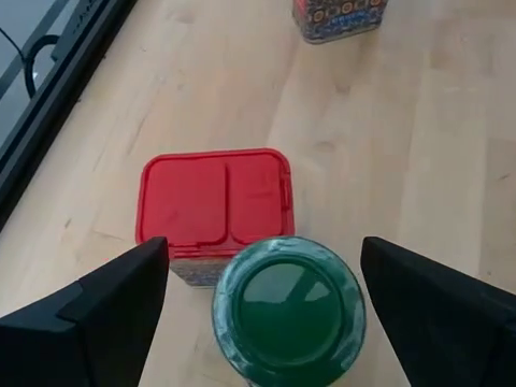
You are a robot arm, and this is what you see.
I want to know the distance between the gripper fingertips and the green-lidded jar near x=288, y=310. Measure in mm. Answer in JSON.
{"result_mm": 18}
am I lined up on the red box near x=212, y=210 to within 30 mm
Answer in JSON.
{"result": true}
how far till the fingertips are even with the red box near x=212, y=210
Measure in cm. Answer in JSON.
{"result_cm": 3.4}
